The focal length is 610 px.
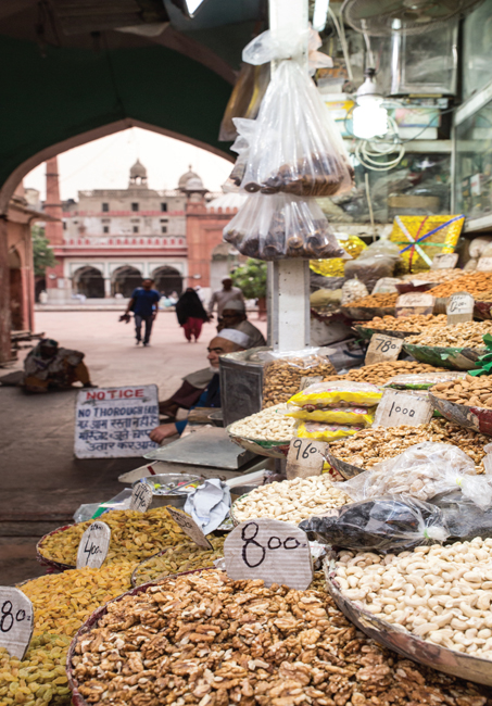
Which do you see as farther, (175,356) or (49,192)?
(49,192)

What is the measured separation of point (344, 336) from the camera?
163 inches

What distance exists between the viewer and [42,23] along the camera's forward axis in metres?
5.60

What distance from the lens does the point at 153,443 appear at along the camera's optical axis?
4.55 metres

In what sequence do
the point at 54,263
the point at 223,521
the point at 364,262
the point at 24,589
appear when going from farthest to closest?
the point at 54,263 → the point at 364,262 → the point at 223,521 → the point at 24,589

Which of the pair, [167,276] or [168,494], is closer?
[168,494]

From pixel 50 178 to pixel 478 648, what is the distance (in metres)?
41.2

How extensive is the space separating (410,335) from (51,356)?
18.2 ft

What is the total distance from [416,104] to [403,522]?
14.6 ft

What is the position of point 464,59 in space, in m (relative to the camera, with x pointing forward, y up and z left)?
(4.76, 2.28, -1.69)

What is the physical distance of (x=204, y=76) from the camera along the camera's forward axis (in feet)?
23.9

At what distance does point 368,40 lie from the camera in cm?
482

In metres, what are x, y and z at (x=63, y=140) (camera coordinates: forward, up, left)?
(8.30, 2.87, 2.47)

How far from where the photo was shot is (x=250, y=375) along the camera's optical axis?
302 cm

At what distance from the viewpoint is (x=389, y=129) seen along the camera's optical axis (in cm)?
470

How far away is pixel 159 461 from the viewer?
2.97 meters

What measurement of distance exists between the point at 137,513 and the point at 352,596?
1156mm

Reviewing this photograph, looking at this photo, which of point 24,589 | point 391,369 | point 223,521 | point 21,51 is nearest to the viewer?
point 24,589

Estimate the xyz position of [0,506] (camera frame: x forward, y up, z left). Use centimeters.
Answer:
(342, -86, 137)

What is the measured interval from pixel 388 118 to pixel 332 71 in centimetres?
86

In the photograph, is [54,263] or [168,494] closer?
[168,494]

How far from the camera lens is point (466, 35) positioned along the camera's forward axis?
4758 millimetres

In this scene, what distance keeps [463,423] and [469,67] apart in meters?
4.07
